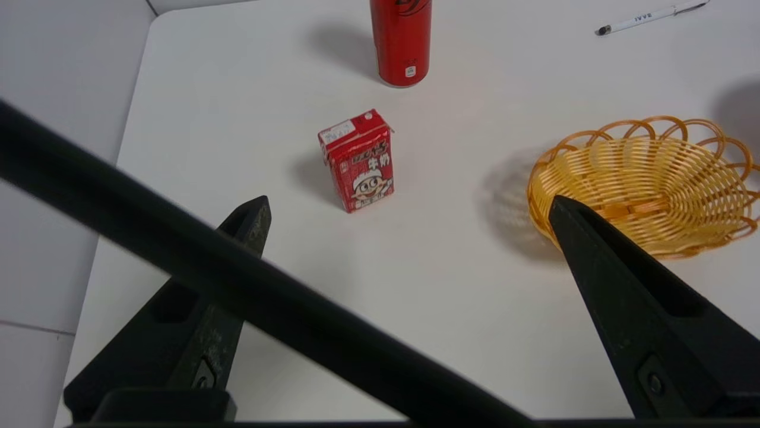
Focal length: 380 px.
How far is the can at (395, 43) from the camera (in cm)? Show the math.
Actual size ≈ 5.3 cm
Opposite edges: (374, 43), (429, 43)
Size in the image = 429 − 374 = 55 px
Depth = focal length × actual size ÷ size in the image = 380 × 5.3 ÷ 55 = 36.6 cm
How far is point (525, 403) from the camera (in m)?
0.28
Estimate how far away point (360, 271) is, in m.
0.33
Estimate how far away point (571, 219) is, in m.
0.11
